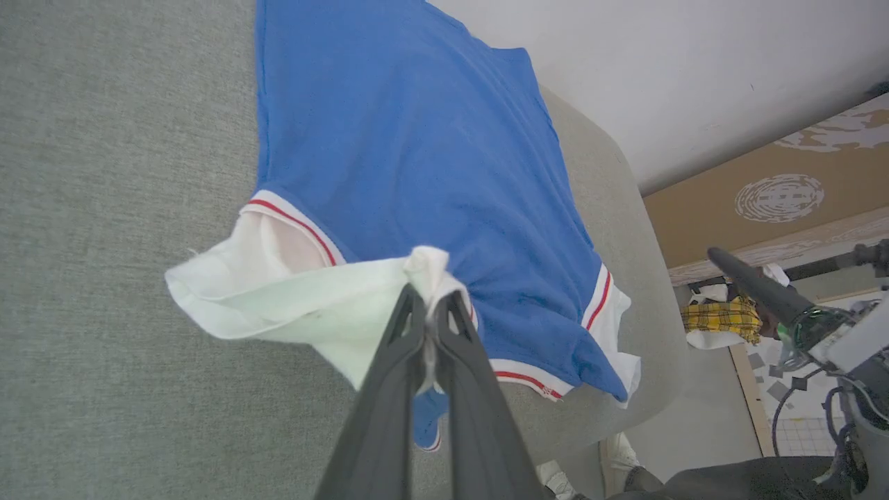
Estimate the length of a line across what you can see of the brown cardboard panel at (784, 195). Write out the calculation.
Actual size ≈ 24.0 cm
Edge pixels: (764, 146), (799, 232)
Size in pixels = √((799 - 764)² + (232 - 146)²) = 93 px
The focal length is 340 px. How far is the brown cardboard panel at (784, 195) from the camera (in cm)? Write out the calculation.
Depth = focal length · actual size / size in pixels = 340 · 24.0 / 93 = 87.7 cm
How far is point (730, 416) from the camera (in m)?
1.443
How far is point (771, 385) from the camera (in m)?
1.520
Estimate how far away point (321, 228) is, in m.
0.178
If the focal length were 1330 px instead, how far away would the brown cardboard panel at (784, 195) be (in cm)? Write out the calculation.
Depth = focal length · actual size / size in pixels = 1330 · 24.0 / 93 = 343.2 cm
